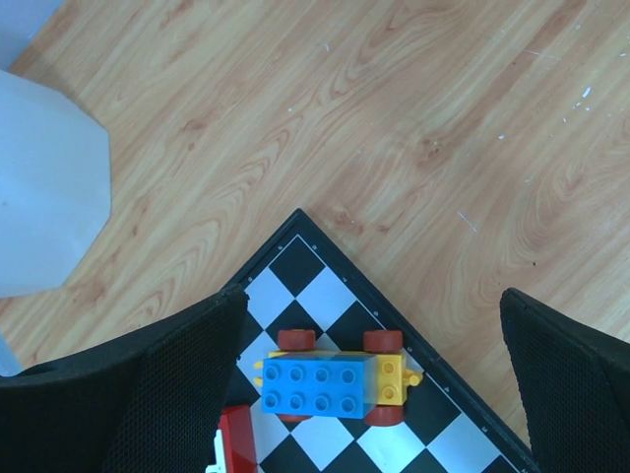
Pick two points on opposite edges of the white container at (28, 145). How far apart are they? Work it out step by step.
Real size ≈ 19.3 cm
Edges: (30, 82), (30, 292)
Size in the image = 292 - 82 = 210 px
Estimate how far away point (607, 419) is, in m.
0.08
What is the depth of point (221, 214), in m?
0.38
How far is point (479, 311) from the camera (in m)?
0.32
